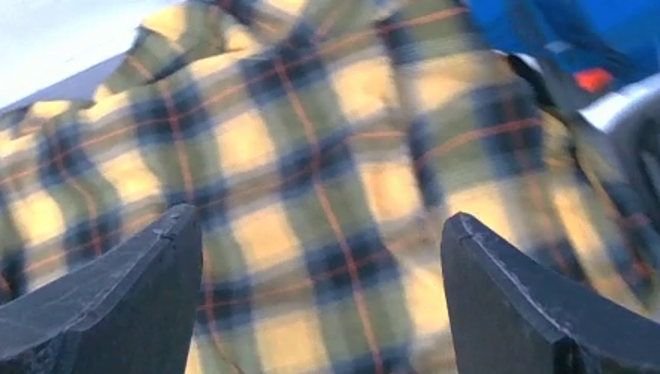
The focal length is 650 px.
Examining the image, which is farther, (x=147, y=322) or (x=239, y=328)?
(x=239, y=328)

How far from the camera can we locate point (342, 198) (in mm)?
564

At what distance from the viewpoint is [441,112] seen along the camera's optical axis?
52.0 centimetres

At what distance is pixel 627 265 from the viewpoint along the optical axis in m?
0.425

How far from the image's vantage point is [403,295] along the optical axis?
532 mm

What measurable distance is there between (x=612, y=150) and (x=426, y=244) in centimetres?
15.9

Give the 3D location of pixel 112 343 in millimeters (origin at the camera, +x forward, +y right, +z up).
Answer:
(91, -30, -22)

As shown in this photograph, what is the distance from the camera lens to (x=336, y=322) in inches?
21.64

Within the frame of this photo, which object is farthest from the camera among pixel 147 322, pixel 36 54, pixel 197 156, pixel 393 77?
pixel 36 54

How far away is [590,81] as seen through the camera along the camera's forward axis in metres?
0.425

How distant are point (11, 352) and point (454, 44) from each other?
0.500 m

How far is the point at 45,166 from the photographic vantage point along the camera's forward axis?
0.671 m

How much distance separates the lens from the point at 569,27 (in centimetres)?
41.2

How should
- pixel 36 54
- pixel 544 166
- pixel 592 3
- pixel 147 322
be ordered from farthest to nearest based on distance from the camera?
pixel 36 54
pixel 544 166
pixel 592 3
pixel 147 322

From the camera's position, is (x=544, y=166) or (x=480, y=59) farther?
(x=480, y=59)

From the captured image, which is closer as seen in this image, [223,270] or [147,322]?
[147,322]

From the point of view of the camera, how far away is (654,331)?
0.264 feet

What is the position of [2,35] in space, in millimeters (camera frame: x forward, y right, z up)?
(673, -347, 161)

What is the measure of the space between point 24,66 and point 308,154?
0.377 metres

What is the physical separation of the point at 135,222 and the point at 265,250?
0.492ft

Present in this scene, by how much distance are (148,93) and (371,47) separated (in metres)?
0.233

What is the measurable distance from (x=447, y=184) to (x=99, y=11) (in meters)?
0.419

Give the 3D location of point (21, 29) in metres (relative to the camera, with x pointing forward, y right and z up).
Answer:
(0.672, -0.326, 0.167)
